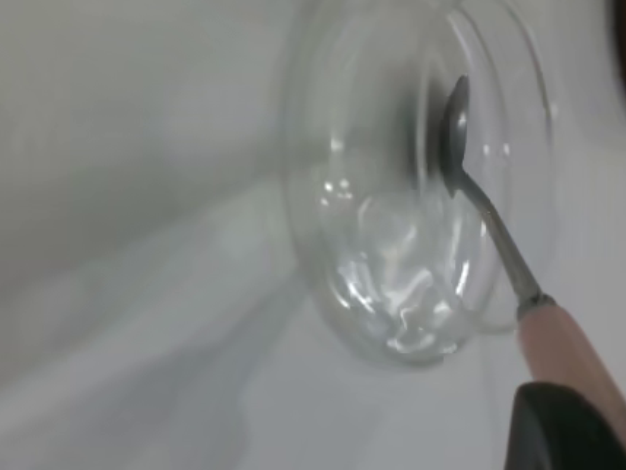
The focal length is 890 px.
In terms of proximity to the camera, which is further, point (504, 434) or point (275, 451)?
point (504, 434)

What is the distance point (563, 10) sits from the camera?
307 millimetres

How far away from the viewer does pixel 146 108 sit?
148mm

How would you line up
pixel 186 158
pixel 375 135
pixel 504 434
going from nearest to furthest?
pixel 186 158 < pixel 375 135 < pixel 504 434

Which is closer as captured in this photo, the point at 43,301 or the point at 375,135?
the point at 43,301

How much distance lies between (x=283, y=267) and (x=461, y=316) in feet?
0.260

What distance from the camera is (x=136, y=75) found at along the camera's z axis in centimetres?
14.7

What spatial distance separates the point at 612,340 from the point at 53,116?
0.265 meters

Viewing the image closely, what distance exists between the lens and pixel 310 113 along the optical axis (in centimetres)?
18.6

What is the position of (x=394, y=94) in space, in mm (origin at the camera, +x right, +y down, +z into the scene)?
(19, -33, 213)

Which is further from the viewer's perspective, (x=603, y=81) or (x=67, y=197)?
(x=603, y=81)

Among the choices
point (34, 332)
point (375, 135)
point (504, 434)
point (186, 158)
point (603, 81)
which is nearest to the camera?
point (34, 332)

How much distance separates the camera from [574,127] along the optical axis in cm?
31.4

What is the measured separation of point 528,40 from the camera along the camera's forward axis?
0.925 ft

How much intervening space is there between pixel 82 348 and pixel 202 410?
0.099 feet

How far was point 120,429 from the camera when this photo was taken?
141 millimetres

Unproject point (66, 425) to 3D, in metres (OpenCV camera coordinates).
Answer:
(-0.037, 0.029, 0.132)

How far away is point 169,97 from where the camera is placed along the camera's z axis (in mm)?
153

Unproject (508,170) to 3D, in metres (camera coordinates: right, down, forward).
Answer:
(0.058, -0.019, 0.268)

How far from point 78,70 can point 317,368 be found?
0.269 ft

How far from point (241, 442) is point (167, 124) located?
0.061 m

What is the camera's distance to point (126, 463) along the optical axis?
0.466ft

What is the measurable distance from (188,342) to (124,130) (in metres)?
0.038
